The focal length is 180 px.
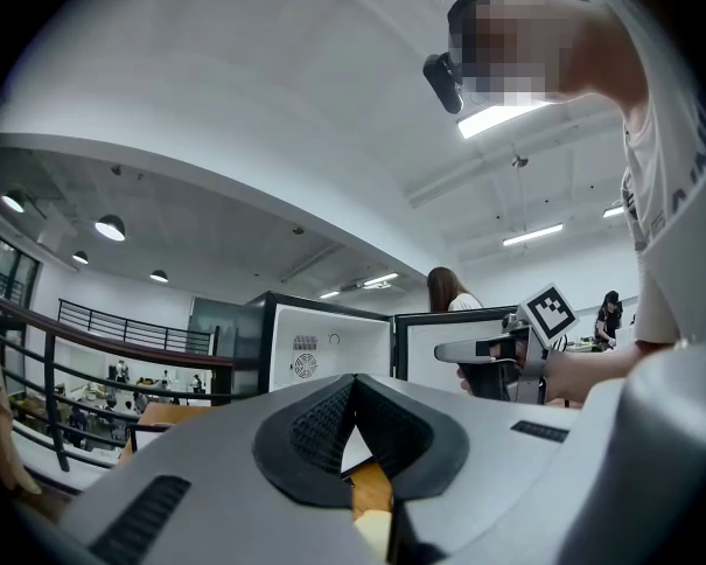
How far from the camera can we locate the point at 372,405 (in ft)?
0.275

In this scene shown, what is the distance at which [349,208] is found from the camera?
184.6cm

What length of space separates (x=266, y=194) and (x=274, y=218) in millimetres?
1663

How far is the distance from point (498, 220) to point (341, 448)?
4.459m

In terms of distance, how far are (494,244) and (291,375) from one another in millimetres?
4802

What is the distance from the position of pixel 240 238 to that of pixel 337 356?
11.321ft

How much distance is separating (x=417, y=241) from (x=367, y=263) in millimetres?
1622

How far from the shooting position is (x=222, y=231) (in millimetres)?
2820

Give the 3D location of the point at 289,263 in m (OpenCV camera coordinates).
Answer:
(-1.516, -0.469, 4.107)

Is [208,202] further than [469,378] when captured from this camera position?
Yes

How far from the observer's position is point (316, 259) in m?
4.004

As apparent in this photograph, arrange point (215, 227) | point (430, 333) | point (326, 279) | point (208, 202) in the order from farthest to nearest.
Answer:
point (326, 279) → point (215, 227) → point (208, 202) → point (430, 333)

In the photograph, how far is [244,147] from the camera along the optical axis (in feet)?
3.765

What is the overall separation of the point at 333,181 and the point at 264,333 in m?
1.912

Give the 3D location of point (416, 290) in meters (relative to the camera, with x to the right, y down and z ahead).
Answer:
(1.908, 0.224, 5.145)

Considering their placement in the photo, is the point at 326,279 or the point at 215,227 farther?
the point at 326,279

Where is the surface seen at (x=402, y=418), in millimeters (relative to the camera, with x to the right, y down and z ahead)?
(21, 60, 64)

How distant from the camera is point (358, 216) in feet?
6.290

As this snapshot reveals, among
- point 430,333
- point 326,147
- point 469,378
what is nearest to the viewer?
point 469,378

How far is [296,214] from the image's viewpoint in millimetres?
1455

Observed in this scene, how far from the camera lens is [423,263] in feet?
9.147

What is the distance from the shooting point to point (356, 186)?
204.8cm
